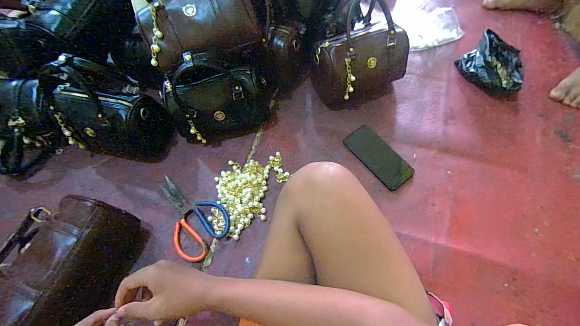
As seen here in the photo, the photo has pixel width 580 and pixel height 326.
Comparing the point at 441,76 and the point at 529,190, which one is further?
the point at 441,76

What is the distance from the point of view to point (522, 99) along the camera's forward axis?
2.387ft

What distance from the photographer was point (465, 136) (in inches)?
26.12

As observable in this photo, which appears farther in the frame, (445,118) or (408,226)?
(445,118)

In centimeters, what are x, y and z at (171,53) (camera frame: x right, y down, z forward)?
(-23.5, -21.6, 52.9)

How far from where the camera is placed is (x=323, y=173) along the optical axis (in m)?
0.407

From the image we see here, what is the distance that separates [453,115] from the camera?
697mm

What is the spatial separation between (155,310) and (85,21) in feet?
2.028

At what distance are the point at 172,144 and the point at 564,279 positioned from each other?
893 millimetres

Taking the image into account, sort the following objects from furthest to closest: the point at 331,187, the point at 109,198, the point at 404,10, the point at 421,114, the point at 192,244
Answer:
the point at 404,10 > the point at 421,114 > the point at 109,198 > the point at 192,244 > the point at 331,187

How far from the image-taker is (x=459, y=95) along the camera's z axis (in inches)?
28.49

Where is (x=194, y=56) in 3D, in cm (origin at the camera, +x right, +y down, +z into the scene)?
(-19.9, -22.2, 55.4)

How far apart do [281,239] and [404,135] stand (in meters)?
0.440

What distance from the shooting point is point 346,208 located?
0.390 meters

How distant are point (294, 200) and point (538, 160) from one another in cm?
63.5

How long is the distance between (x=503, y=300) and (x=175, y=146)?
772mm

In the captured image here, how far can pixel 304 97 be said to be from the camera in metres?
0.724

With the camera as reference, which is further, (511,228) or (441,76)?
(441,76)

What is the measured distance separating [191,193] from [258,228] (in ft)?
0.601

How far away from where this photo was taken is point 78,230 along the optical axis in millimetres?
479

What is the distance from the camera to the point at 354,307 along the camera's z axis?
1.041 ft

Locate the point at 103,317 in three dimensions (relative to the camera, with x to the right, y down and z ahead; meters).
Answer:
(-0.265, 0.219, 0.379)

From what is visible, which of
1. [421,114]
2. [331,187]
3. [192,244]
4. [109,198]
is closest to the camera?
[331,187]
